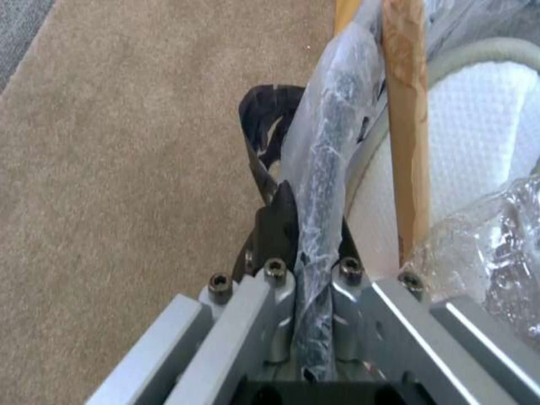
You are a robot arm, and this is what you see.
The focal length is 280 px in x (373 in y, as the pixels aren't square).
- How far away does the spot at pixel (362, 83) sit from the point where this was shot? Use a full sentence.
- The photo places the spot at pixel (362, 83) at a depth of 0.097 m.
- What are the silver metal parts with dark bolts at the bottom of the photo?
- Robot gripper fingers
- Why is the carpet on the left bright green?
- The carpet on the left isn't bright green; it's tan or brown.
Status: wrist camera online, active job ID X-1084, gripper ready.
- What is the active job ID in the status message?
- The active job ID is X-1084.
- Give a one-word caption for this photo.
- Gripping
- Who's farther from the camera here, the spot at pixel (143, 306) or the spot at pixel (356, 303)? Use a full sentence.
- Given the spot at pixel (143, 306) and the spot at pixel (356, 303), the farther one from the lens is the spot at pixel (143, 306).
- Guess how far the spot at pixel (154, 135) is from the lens. Use a full sentence.
- From where the picture was taken, the spot at pixel (154, 135) is about 0.482 m away.
- Depth-wise, the wooden stick near (408, 113) or the point near (478, 129): which comes first? Use a full sentence.
- Of the wooden stick near (408, 113) and the point near (478, 129), the camera is closer to the wooden stick.
